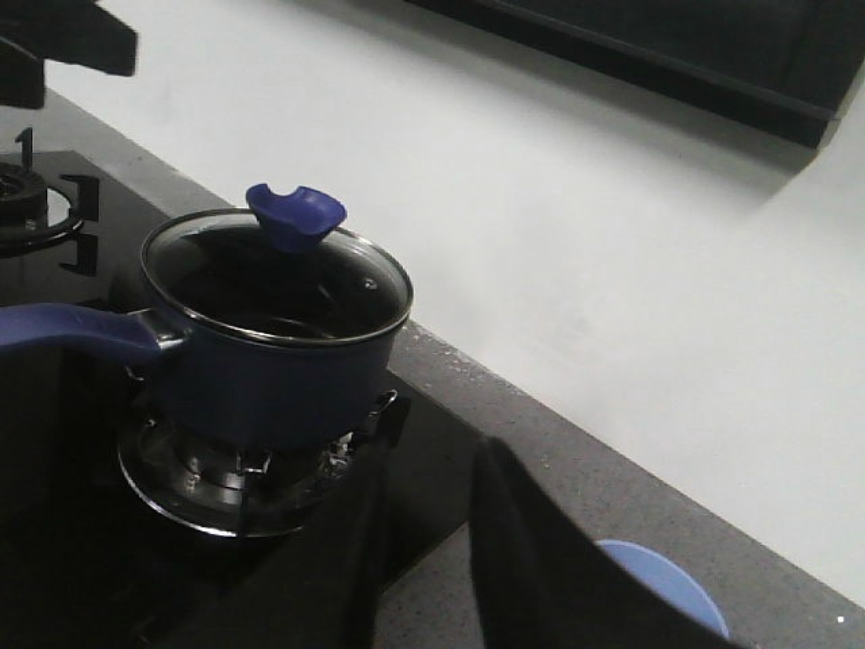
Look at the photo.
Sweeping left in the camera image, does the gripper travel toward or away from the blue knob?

Toward

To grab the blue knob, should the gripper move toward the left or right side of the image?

Left

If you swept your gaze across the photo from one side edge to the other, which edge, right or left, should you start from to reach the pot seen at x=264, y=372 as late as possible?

Right

